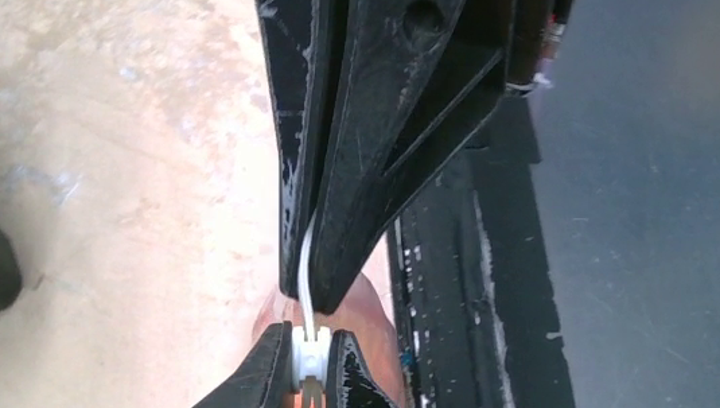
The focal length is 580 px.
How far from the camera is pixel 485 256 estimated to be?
449mm

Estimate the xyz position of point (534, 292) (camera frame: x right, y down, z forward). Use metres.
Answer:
(0.133, 0.068, 0.441)

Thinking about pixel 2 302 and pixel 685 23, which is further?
pixel 685 23

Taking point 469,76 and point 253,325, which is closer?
point 469,76

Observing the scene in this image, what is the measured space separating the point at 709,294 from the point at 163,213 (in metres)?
0.431

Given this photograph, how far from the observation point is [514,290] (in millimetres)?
440

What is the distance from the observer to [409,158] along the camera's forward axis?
15.7 cm

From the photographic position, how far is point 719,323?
44.9 centimetres

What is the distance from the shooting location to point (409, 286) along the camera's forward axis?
0.435 meters

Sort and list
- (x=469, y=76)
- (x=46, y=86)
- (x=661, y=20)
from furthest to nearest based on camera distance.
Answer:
(x=661, y=20), (x=46, y=86), (x=469, y=76)

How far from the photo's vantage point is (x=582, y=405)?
0.408 metres

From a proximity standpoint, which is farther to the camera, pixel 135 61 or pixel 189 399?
pixel 135 61

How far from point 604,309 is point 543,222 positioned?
0.081 m

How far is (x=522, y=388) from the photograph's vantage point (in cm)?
40.8

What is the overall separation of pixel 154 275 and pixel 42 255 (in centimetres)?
8.2

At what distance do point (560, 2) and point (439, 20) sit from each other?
0.049 meters

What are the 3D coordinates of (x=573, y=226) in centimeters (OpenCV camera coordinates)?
(17.1, 1.9, 47.0)

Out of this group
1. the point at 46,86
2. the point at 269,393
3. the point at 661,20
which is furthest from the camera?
the point at 661,20

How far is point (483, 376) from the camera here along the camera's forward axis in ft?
1.344

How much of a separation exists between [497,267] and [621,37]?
0.276 m

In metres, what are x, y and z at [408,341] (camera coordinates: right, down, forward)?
(0.035, 0.100, 0.419)

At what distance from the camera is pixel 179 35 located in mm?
511

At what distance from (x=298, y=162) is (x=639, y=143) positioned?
459mm
